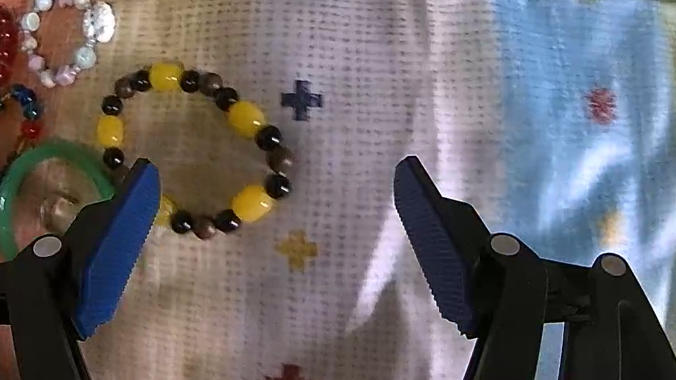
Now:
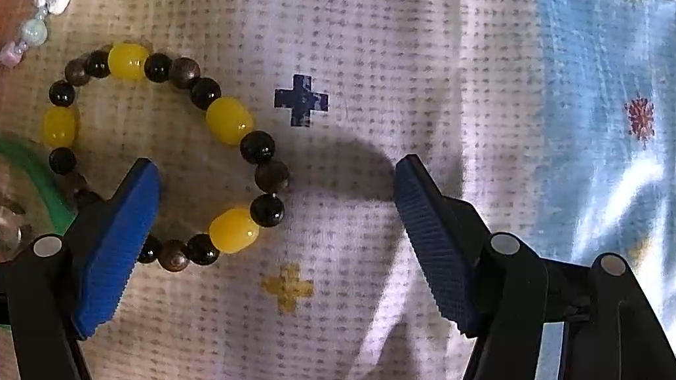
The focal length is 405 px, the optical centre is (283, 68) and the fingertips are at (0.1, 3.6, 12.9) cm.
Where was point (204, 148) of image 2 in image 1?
[227, 141]
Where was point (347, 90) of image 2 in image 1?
[338, 90]
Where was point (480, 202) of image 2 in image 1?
[454, 179]
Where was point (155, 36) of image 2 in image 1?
[186, 57]
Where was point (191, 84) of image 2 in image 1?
[216, 93]
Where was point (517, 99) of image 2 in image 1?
[480, 93]
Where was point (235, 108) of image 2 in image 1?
[250, 109]
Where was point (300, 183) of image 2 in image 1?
[302, 164]
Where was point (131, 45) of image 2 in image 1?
[168, 65]
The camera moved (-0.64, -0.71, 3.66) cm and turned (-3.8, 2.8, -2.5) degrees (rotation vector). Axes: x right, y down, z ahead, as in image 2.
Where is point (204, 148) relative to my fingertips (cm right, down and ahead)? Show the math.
Match in image 1: (227, 141)
Lens distortion: small
With the camera's turn undone = (227, 141) rotated by (3.8, -2.8, 2.5) degrees = (205, 111)
Disparity in y = 111 - 148 = -37 px
Pixels from centre = 111 - 68 = 43 px
Depth = (focal length * move down - pixels from centre * move ahead) / disparity = (405 * (-0.71) - 43 * 3.66) / (-37) = (-287.55 - 157.38) / (-37) = -444.93 / (-37) = 12.0 cm
Right of the camera = (x - centre x) * depth / focal length = (204 - 283) * 12.0 / 405 = -2.3 cm
Down from the camera = (y - centre y) * depth / focal length = (148 - 68) * 12.0 / 405 = 2.4 cm
From the fingertips = (right, down, depth) - fingertips = (-2.3, 2.4, 12.0) - (0.1, 3.6, 12.9) = (-2.4, -1.2, -0.9) cm
Would closing now pinch that exact spot? maybe
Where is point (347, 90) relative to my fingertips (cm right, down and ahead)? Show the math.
Match in image 1: (338, 90)
Lens distortion: small
With the camera's turn undone = (338, 90) rotated by (3.8, -2.8, 2.5) degrees = (317, 65)
Disparity in x = 317 - 347 = -30 px
Pixels from centre = 317 - 283 = 34 px
Depth = (focal length * move right - pixels from centre * move ahead) / disparity = (405 * (-0.64) - 34 * 3.66) / (-30) = (-259.2 - 124.44) / (-30) = -383.64 / (-30) = 12.8 cm
Right of the camera = (x - centre x) * depth / focal length = (347 - 283) * 12.8 / 405 = 2.0 cm
Down from the camera = (y - centre y) * depth / focal length = (90 - 68) * 12.8 / 405 = 0.7 cm
From the fingertips = (right, down, depth) - fingertips = (2.0, 0.7, 12.8) - (0.1, 3.6, 12.9) = (1.9, -2.9, -0.1) cm
Would closing now pinch that exact spot? no
